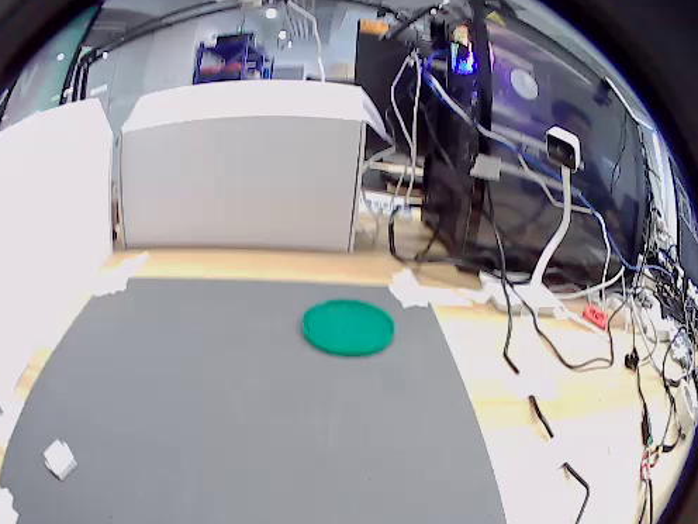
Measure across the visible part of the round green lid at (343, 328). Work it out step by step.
True size ≈ 8.6 cm
Opposite edges: (303, 328), (394, 328)
Size in the image = 394 - 303 = 91 px
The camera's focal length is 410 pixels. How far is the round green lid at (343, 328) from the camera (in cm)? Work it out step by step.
Distance = focal length · true size / size in the image = 410 · 8.6 / 91 = 38.7 cm
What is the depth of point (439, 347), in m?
0.364
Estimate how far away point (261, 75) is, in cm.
398.7
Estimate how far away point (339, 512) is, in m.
0.214
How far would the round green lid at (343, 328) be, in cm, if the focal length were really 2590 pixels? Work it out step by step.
Distance = focal length · true size / size in the image = 2590 · 8.6 / 91 = 244.8 cm
